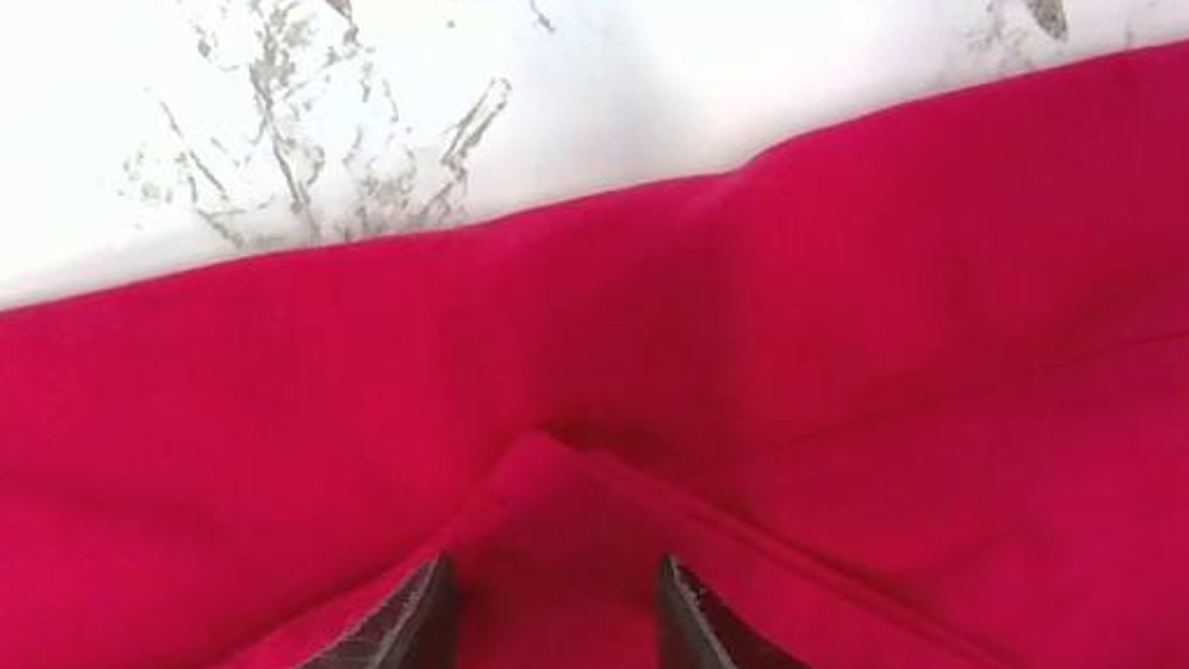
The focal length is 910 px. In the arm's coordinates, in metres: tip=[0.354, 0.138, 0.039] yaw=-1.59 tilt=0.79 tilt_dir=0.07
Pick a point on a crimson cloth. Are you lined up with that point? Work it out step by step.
Crimson cloth: at (950, 376)
Spot straight below the gripper: (558, 573)
Gap right in the image ≈ 0.066 m
Gap up in the image ≈ 0.033 m
Image right, in the arm's axes = (cos(yaw), sin(yaw)) = (cos(-1.59), sin(-1.59)) = (-0.019, -1.000)
Image up, in the arm's axes = (-sin(yaw), cos(yaw)) = (1.000, -0.019)
Move = gap right · image right + gap up · image up = 0.066 · (-0.019, -1.000) + 0.033 · (1.000, -0.019) = (0.032, -0.067) m
Goal = tip + move = (0.354, 0.138) + (0.032, -0.067) = (0.386, 0.071) m
Length of the move = √(0.032² + (-0.067)²) = 0.074 m
Lined up (within 0.02 m)? 0.074 ≥ 0.02, so no
